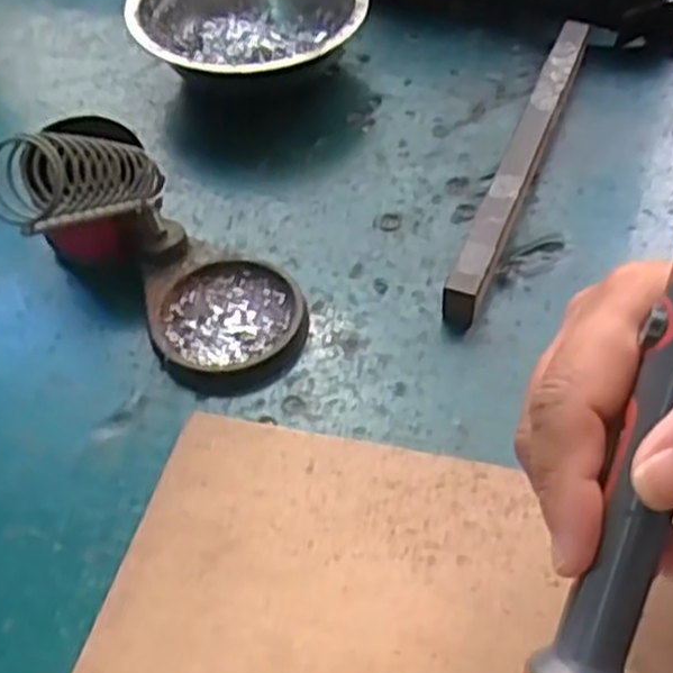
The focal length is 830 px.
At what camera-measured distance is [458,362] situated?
1.162 feet

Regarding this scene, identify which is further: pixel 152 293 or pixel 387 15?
pixel 387 15

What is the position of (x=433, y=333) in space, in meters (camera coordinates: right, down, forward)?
(0.044, -0.001, 0.368)

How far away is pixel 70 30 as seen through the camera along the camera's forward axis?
1.718 ft

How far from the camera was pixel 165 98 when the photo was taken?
1.579 feet

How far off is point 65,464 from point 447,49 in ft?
1.025

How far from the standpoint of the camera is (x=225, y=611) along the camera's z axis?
295mm

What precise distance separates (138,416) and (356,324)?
10.0 cm

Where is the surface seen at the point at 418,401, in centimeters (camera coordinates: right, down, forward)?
(3.5, 2.7, 34.1)

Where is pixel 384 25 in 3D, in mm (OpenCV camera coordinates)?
(30, -182, 491)

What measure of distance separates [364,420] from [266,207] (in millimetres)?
138

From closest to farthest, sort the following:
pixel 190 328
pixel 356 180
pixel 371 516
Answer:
pixel 371 516, pixel 190 328, pixel 356 180

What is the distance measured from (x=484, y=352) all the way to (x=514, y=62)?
0.203 meters

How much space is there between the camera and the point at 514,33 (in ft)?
1.572

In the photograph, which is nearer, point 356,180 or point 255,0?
point 356,180

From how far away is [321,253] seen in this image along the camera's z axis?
0.403 m

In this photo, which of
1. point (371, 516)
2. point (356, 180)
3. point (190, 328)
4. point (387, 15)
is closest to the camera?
point (371, 516)

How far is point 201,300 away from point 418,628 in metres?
0.179

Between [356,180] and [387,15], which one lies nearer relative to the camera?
[356,180]

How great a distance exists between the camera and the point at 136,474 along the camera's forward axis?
33.6 centimetres

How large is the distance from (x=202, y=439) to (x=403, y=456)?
3.21 inches

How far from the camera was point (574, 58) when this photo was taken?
44.1cm

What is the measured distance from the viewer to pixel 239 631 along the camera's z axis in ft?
0.953
